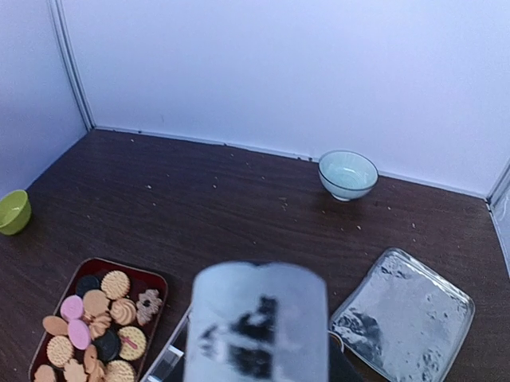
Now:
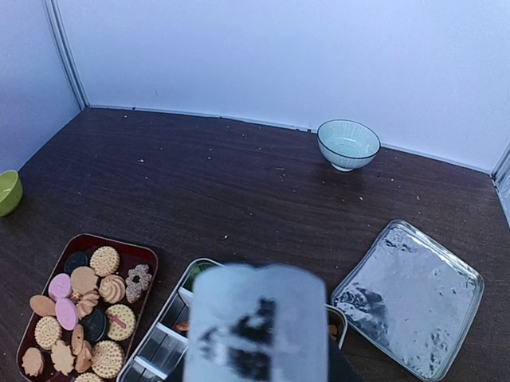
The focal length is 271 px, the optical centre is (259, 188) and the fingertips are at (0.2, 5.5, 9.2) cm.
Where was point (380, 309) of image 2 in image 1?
[375, 333]
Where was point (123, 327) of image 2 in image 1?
[135, 348]
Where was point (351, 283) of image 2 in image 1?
[348, 308]
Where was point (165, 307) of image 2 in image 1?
[176, 331]
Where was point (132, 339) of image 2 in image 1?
[144, 359]
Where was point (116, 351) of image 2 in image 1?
[128, 370]
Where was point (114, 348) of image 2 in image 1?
[126, 368]
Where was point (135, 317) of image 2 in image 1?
[146, 339]
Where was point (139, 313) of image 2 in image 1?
[150, 336]
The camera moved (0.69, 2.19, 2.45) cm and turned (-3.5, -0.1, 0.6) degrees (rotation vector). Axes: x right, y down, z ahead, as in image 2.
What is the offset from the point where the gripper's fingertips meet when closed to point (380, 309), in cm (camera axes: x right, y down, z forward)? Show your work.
Same point in image 1: (375, 333)
Lens distortion: too large to triangulate
Depth ≈ 29.3 cm
Right of the camera ≈ 15.3 cm
Down from the camera ≈ 15.2 cm
Offset = (right, down, depth) - fingertips = (15.3, 15.2, 29.3) - (0.2, 5.5, 9.2) = (15.1, 9.7, 20.1) cm
Between the fingers? no
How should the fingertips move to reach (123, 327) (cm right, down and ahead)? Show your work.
Same point in image 1: (135, 348)
Lens distortion: noticeable, but triangulation still works here
Corrected for the turn = (135, 348) rotated by (3.5, 0.1, -0.6) degrees = (141, 328)
Disparity in x = 141 - 123 = 18 px
Pixels from centre = 141 - 259 = -118 px
Depth = (focal length × move right - pixels from centre × move ahead) / disparity = (271 × 0.69 - (-118) × 2.45) / 18 = (186.99 - (-289.1)) / 18 = 476.09 / 18 = 26.4 cm
Right of the camera ≈ -16.0 cm
Down from the camera ≈ 16.4 cm
Offset = (right, down, depth) - fingertips = (-16.0, 16.4, 26.4) - (0.2, 5.5, 9.2) = (-16.2, 10.9, 17.2) cm
Between the fingers? no
